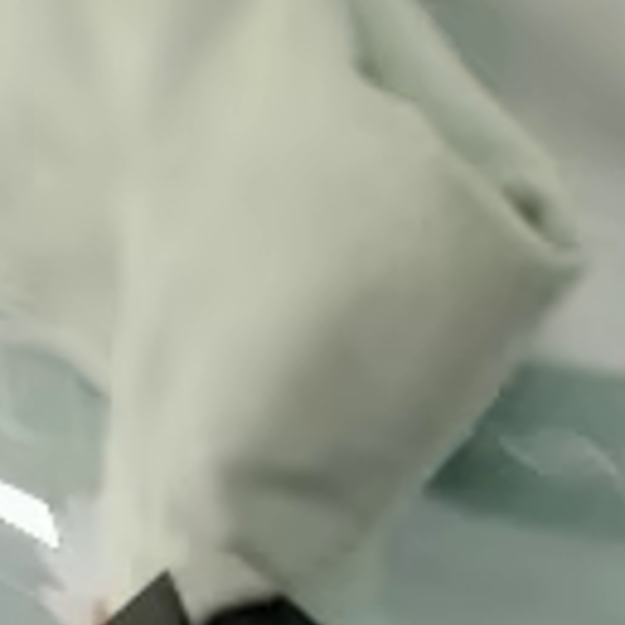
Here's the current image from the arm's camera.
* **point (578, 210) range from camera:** 22 centimetres
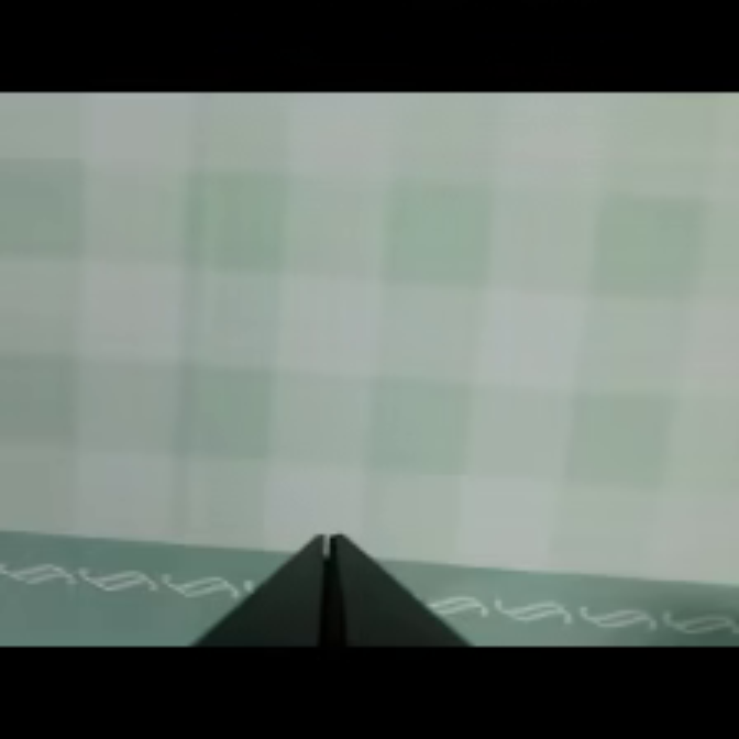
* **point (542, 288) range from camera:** 32 centimetres
